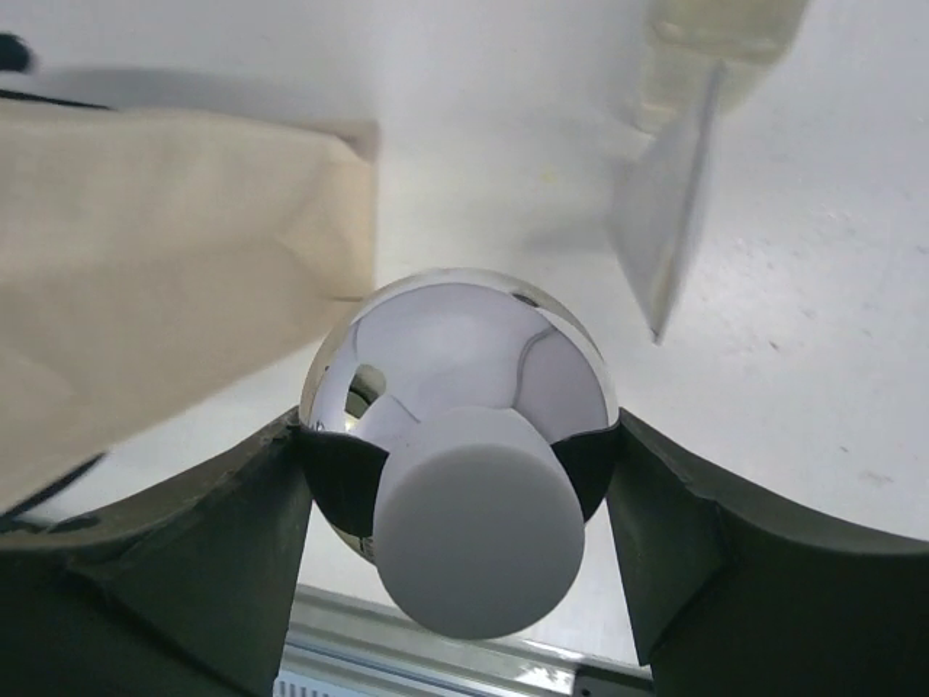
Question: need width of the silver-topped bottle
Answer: 2.7 inches.

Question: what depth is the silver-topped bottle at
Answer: 4.4 inches.

